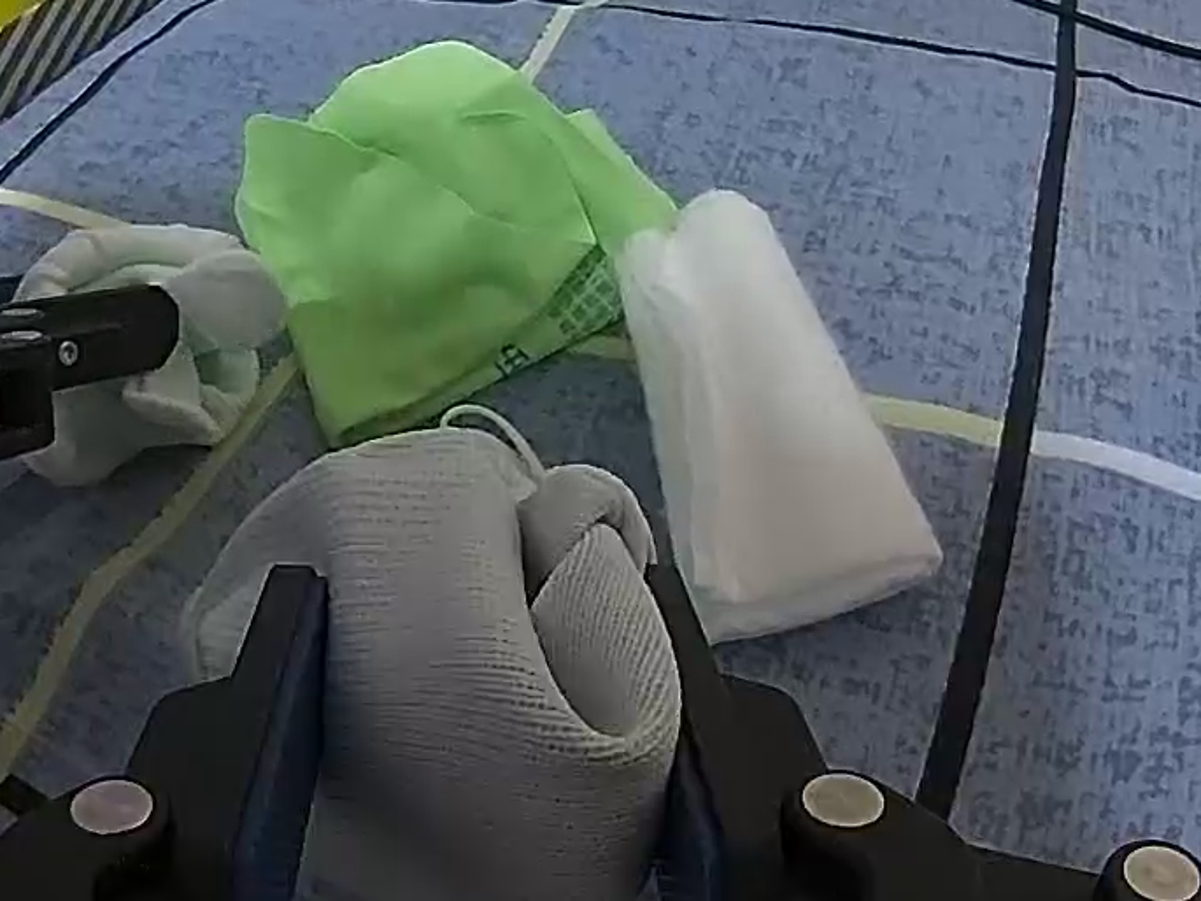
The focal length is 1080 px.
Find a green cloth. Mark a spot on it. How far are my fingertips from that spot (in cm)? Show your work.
Where the fingertips would meet: at (470, 626), depth ≈ 12.9 cm
Green cloth: at (444, 225), depth ≈ 24.2 cm
Forward = object depth - fingertip depth = 24.2 - 12.9 = 11.3 cm
Right of the fingertips ≈ -0.5 cm
Down from the fingertips ≈ -6.0 cm
Distance = √(forward² + right² + down²) = √(11.3² + (-0.5)² + (-6.0)²) = 12.8 cm
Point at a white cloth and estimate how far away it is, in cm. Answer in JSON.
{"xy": [795, 510], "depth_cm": 19.1}
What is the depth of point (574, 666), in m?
0.10
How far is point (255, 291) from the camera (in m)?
0.25
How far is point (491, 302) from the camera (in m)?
0.24
